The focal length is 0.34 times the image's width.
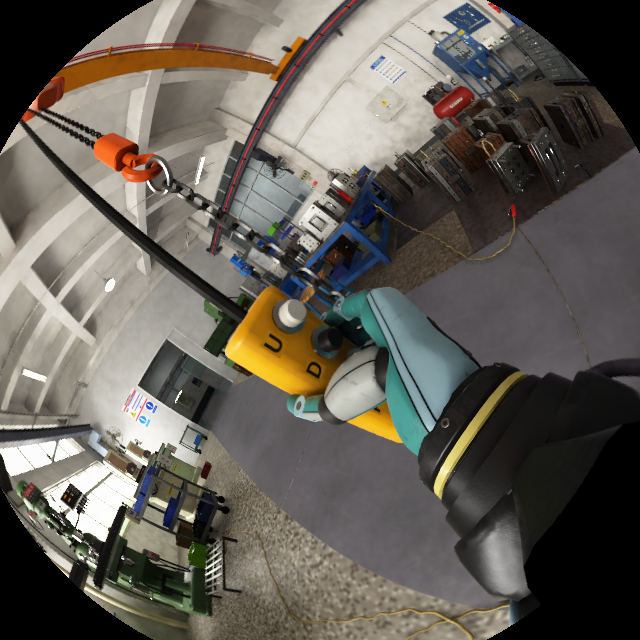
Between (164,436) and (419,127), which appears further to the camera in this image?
(164,436)

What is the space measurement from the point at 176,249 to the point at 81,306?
13.282ft

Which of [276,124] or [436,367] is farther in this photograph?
[276,124]

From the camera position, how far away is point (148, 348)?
199.34 inches

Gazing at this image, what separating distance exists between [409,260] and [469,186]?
82.6 cm

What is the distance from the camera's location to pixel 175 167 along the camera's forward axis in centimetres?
373.5

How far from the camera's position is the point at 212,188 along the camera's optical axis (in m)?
5.529

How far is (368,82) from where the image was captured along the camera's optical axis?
2401 millimetres

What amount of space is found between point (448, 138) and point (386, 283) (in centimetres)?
152.2

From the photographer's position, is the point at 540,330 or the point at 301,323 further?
the point at 540,330

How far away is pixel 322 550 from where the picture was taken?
589 mm

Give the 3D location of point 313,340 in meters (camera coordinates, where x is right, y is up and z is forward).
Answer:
(-0.005, -0.015, 0.159)

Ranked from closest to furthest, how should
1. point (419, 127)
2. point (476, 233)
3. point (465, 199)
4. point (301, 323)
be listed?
point (301, 323), point (476, 233), point (465, 199), point (419, 127)

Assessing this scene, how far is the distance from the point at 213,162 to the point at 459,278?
23.037 feet

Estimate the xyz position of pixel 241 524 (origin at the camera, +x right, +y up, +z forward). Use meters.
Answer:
(-0.658, -1.713, 1.159)

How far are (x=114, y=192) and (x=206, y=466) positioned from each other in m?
5.835

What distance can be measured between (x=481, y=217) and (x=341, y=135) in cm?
434.0

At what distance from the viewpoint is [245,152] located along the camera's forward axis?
13.232 feet

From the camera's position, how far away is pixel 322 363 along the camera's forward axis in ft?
0.524

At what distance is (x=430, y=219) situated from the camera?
159.8cm

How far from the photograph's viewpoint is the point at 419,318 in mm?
100

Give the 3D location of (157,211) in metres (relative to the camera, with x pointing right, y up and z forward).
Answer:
(-4.814, 3.214, 4.607)

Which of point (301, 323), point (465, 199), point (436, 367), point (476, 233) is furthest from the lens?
point (465, 199)
